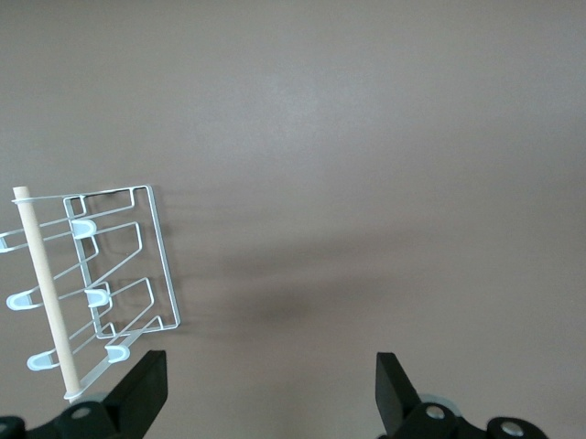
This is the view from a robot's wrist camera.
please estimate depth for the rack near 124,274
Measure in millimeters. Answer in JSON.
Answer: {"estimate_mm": 554}
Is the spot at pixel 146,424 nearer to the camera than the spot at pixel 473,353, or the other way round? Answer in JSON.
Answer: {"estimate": "spot at pixel 146,424"}
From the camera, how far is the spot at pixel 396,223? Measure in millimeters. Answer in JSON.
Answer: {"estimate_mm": 537}
